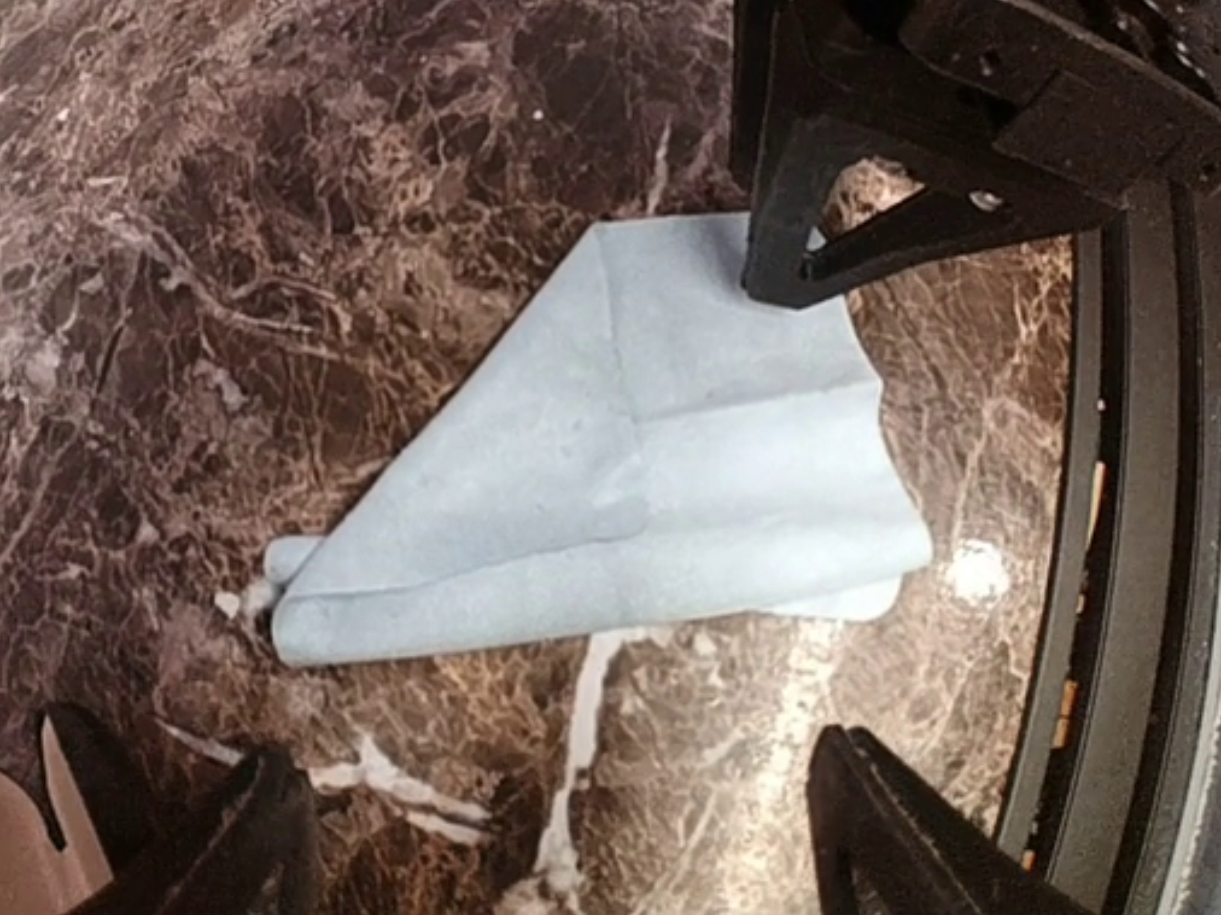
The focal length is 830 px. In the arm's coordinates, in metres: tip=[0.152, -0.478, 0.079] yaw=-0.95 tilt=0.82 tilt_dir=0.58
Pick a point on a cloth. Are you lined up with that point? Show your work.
Cloth: pixel (659, 452)
Spot straight below the gripper: (548, 739)
Error right in the picture ≈ 0.024 m
Error up in the picture ≈ 0.060 m
Picture right, in the arm's axes = (cos(yaw), sin(yaw)) = (cos(-0.95), sin(-0.95)) = (0.582, -0.813)
Picture up, in the arm's axes = (-sin(yaw), cos(yaw)) = (0.813, 0.582)
Move = error right * picture right + error up * picture up = 0.024 * (0.582, -0.813) + 0.060 * (0.813, 0.582) = (0.063, 0.015) m
New position = tip + move = (0.152, -0.478) + (0.063, 0.015) = (0.215, -0.463) m
Distance to move = sqrt(0.063^2 + 0.015^2) = 0.065 m
Lined up (within 0.02 m)? 0.065 >= 0.02, so no
